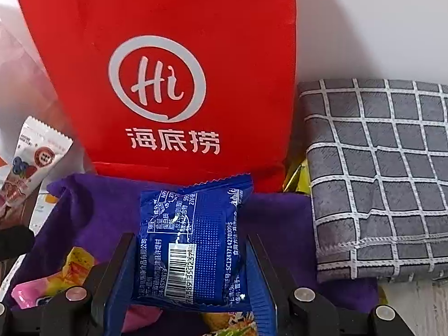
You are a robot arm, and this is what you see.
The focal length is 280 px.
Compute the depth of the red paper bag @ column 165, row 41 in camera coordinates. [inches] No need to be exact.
8 inches
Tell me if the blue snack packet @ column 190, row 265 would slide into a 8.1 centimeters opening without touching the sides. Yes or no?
Yes
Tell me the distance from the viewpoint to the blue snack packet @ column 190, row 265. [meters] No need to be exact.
0.11 meters
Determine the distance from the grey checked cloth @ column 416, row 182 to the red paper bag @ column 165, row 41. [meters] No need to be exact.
0.28 meters
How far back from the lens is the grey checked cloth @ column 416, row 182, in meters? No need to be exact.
0.22 meters
